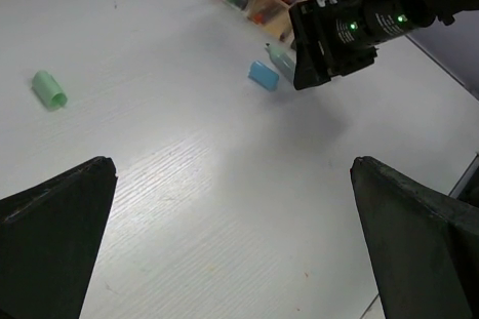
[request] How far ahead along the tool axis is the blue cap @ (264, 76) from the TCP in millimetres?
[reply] 320
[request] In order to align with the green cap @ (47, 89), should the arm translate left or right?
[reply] left
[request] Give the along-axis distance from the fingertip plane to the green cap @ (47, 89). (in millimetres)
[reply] 218
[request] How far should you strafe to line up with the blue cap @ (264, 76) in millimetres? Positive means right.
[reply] 29
